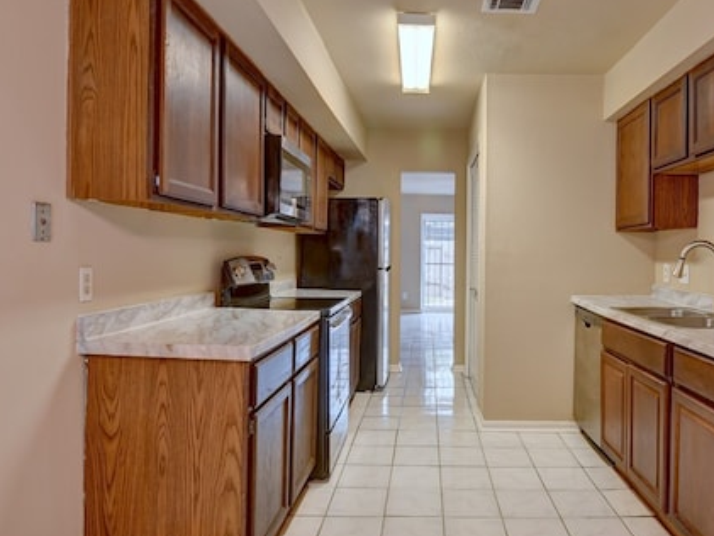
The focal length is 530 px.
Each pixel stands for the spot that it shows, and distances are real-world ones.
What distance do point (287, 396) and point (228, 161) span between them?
1.02 m

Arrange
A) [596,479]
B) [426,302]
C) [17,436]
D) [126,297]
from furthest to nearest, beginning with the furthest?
[426,302], [596,479], [126,297], [17,436]

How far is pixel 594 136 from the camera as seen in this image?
11.3 ft

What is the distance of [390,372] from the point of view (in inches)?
212

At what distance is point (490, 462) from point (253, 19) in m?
2.57

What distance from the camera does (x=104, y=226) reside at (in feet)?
6.56

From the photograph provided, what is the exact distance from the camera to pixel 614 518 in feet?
7.62

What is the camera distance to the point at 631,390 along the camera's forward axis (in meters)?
2.49

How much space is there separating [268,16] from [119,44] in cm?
60

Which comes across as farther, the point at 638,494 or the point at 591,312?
the point at 591,312

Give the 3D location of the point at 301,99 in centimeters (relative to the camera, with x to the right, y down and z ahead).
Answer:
(-32, -101, 325)

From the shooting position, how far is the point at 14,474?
164 centimetres

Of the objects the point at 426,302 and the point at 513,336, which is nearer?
the point at 513,336

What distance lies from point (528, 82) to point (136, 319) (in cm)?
280

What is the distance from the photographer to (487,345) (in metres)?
3.54

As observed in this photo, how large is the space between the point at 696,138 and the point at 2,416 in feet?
9.50

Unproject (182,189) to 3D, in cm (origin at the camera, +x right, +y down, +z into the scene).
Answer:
(-60, -28, 198)

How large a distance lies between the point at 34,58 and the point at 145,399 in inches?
42.9

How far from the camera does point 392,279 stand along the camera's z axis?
5345 mm

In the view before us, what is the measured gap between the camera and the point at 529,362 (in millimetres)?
3506

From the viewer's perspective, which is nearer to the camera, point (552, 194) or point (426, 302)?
point (552, 194)

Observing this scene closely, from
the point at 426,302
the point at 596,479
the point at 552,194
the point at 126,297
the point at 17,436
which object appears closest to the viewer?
the point at 17,436

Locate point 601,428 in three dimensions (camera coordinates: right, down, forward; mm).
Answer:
(1418, 930, 2925)
